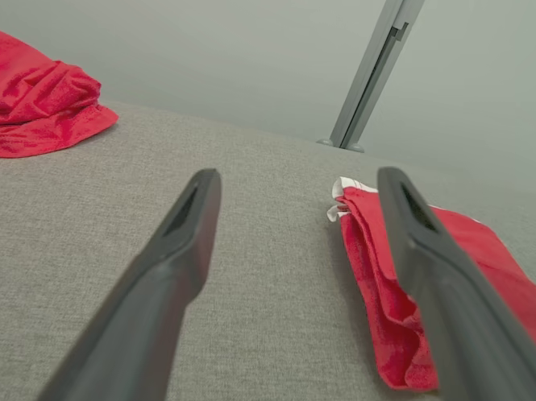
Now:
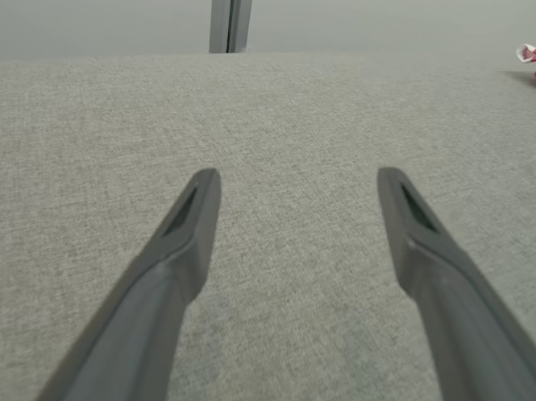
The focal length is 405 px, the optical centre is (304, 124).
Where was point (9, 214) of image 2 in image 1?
[245, 212]
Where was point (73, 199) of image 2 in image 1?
[272, 215]
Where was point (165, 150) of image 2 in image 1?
[315, 204]
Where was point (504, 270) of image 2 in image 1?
hidden
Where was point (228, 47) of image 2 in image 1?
[344, 138]
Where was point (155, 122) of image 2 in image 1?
[309, 187]
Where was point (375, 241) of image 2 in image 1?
hidden
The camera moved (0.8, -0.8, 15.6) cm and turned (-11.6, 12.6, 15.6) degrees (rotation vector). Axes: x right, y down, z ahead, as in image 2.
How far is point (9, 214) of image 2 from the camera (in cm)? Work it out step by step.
Match in image 1: (245, 212)
Lens distortion: small
Corrected for the turn = (245, 212) rotated by (11.6, -12.6, -15.6) degrees = (169, 157)
Parallax in x = 169 - 9 = 160 px
Pixels from centre = 169 - 304 = -135 px
Depth = (focal length * move right - pixels from centre * move ahead) / parallax = (405 * 0.8 - (-135) * 15.6) / 160 = (324 - (-2106)) / 160 = 2430 / 160 = 15.2 cm
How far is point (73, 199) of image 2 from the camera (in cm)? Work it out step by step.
Match in image 1: (272, 215)
Lens distortion: small
Corrected for the turn = (272, 215) rotated by (11.6, -12.6, -15.6) degrees = (198, 151)
Parallax in x = 198 - 73 = 125 px
Pixels from centre = 198 - 304 = -106 px
Depth = (focal length * move right - pixels from centre * move ahead) / parallax = (405 * 0.8 - (-106) * 15.6) / 125 = (324 - (-1653.6)) / 125 = 1977.6 / 125 = 15.8 cm
